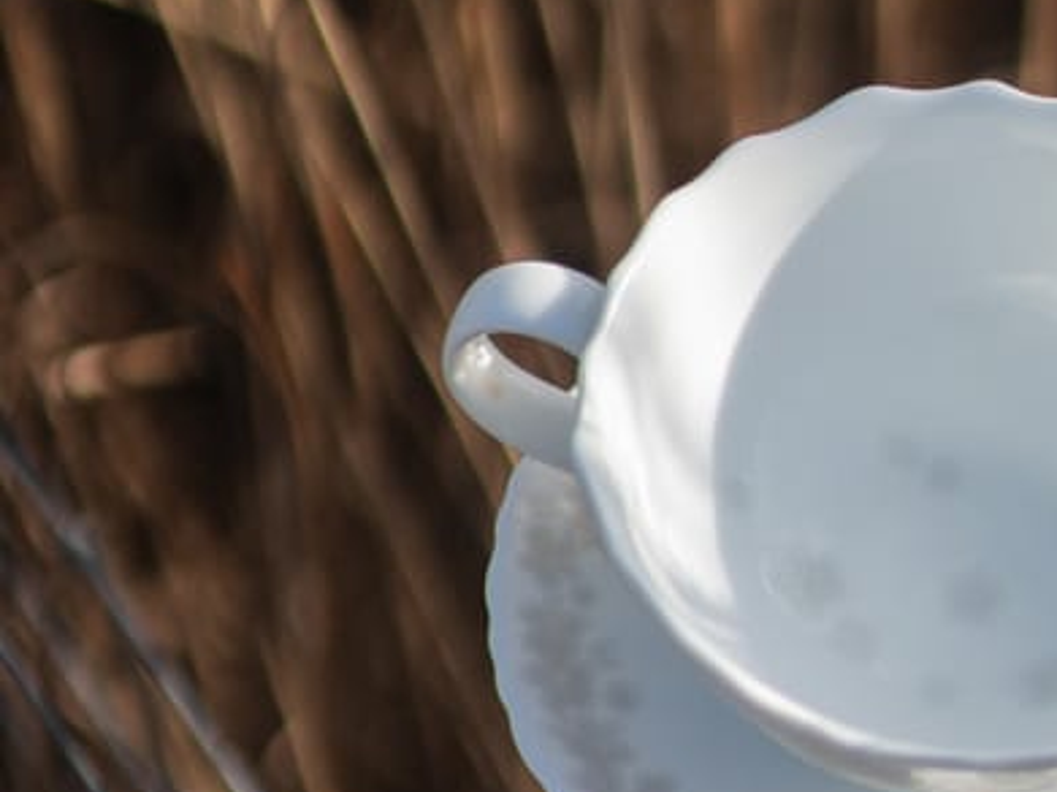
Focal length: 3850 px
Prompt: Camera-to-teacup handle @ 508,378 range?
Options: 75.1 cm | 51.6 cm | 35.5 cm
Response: 51.6 cm

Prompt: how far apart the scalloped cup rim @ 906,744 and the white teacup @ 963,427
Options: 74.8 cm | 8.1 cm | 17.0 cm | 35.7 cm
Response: 8.1 cm

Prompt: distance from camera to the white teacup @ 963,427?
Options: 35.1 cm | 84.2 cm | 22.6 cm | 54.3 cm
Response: 54.3 cm

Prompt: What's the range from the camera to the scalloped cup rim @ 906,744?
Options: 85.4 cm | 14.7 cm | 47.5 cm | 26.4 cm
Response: 47.5 cm

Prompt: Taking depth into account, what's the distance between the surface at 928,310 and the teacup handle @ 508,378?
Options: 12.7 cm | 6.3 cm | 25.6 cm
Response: 6.3 cm

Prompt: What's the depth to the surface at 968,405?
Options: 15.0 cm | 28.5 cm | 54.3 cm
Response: 54.3 cm

